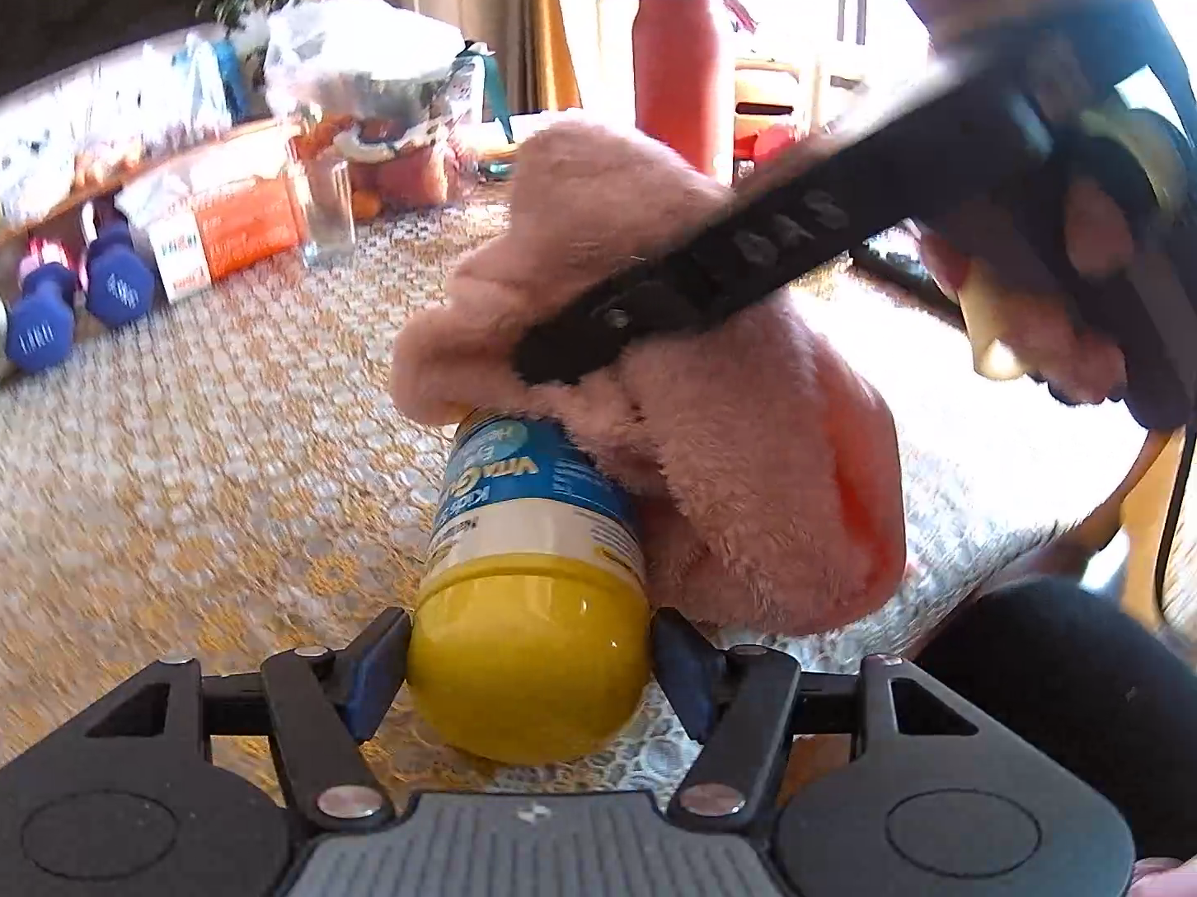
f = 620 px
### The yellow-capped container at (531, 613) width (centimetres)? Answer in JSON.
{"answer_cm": 5.1}

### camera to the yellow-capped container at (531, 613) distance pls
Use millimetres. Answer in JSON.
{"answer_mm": 122}

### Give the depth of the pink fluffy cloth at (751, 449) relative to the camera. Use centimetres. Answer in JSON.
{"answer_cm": 13.7}

